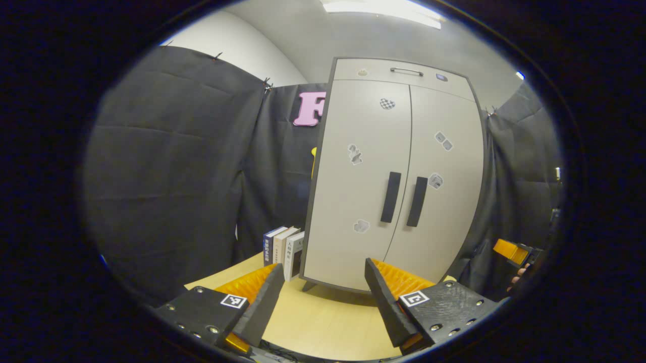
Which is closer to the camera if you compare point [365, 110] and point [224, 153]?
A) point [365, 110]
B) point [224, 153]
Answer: A)
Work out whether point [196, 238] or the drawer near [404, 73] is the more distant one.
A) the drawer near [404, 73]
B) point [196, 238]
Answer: B)
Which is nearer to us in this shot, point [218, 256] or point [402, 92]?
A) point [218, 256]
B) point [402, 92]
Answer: B)
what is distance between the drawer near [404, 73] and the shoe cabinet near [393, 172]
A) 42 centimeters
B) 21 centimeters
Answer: A)
